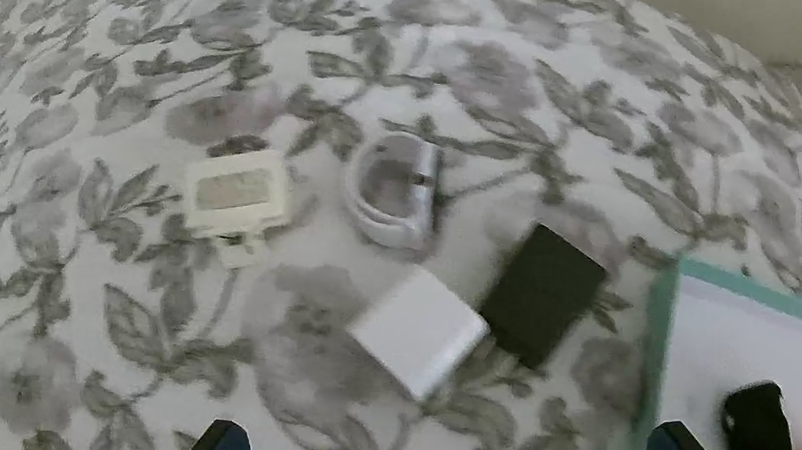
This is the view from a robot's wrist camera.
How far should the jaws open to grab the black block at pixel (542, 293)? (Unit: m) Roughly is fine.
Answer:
I'd put it at 0.04 m.
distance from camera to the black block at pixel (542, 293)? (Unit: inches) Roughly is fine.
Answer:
Maybe 8 in.
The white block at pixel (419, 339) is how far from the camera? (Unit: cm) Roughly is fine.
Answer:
The camera is 19 cm from the white block at pixel (419, 339).
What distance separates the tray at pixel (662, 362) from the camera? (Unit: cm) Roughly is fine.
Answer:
19 cm or so.
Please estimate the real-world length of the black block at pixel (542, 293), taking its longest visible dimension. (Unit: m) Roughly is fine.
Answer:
About 0.06 m.
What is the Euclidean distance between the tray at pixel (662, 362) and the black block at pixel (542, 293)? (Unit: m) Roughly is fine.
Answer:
That's roughly 0.06 m.
